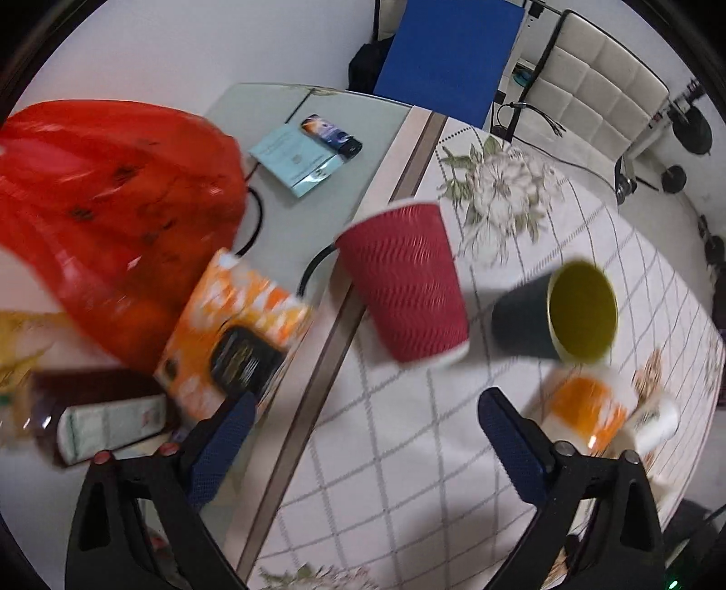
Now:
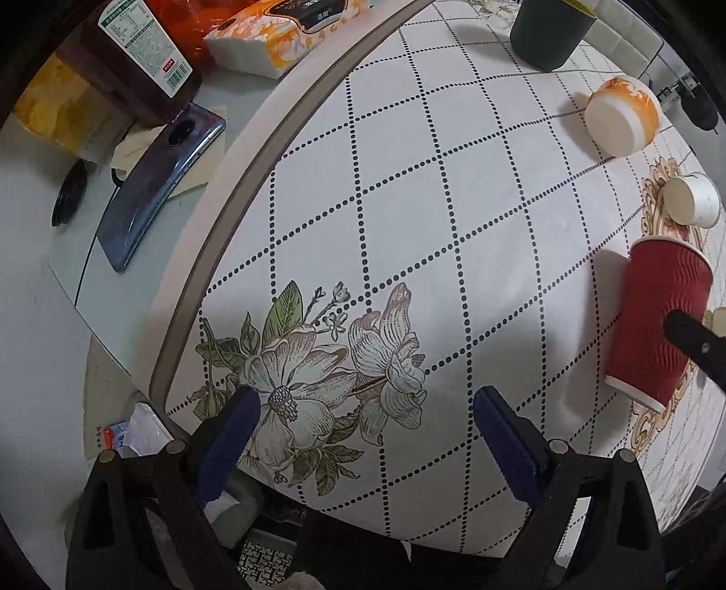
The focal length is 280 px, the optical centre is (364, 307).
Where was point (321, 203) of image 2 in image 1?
[315, 535]
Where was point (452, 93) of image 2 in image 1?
[404, 450]
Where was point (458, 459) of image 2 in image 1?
out of view
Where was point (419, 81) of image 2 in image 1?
[376, 442]
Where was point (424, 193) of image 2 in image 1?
[375, 532]
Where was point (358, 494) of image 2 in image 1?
out of view
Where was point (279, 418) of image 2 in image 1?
out of view
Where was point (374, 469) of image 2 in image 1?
out of view
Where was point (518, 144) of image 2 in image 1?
[453, 485]
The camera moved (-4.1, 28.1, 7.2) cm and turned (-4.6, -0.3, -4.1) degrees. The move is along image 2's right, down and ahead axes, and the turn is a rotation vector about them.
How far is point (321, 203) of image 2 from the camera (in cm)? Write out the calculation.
Same point in image 1: (315, 535)
Lens distortion: too large to triangulate
Estimated depth ~ 16.4 cm
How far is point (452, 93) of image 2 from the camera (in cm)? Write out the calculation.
Same point in image 1: (404, 450)
Lens distortion: too large to triangulate
Estimated depth ~ 16.4 cm
